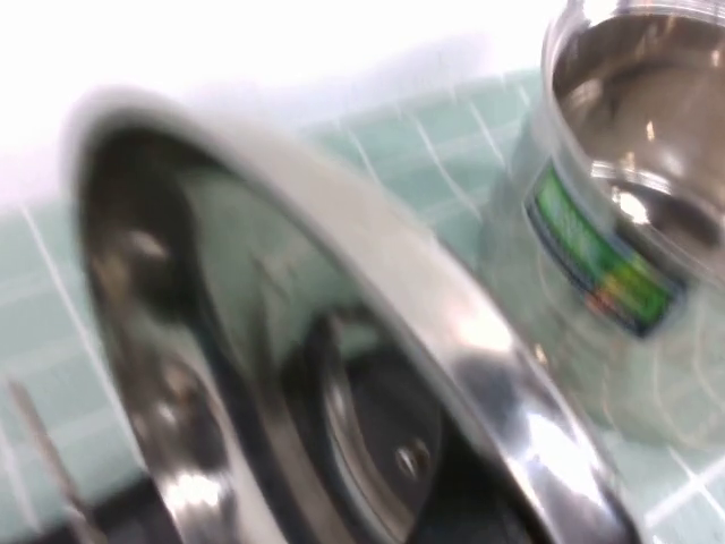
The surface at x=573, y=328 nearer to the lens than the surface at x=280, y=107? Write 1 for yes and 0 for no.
1
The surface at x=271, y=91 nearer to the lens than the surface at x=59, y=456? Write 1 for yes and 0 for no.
0
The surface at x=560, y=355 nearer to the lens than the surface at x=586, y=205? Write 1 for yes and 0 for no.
0
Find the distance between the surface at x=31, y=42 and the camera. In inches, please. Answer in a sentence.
From the viewpoint of this photo, the surface at x=31, y=42 is 12.8in away.
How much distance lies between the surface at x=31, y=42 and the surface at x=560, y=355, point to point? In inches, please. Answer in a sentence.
Going straight from the surface at x=31, y=42 to the surface at x=560, y=355 covers 12.4in.
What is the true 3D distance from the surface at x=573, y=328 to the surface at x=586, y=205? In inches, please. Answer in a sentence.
In the real scene, the surface at x=573, y=328 and the surface at x=586, y=205 are separated by 3.0in, point to point.
